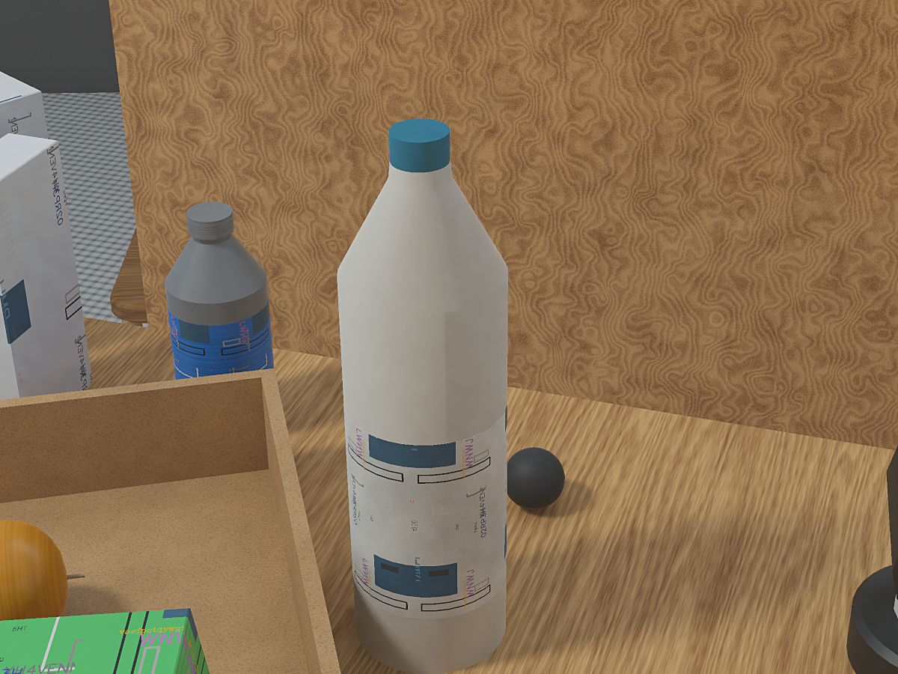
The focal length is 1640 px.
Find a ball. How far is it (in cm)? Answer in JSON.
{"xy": [534, 478], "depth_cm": 103.1}
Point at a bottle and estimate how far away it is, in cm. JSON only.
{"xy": [217, 300], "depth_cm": 106.3}
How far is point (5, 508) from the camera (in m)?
1.059
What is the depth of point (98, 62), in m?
4.069
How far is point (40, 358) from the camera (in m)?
1.126
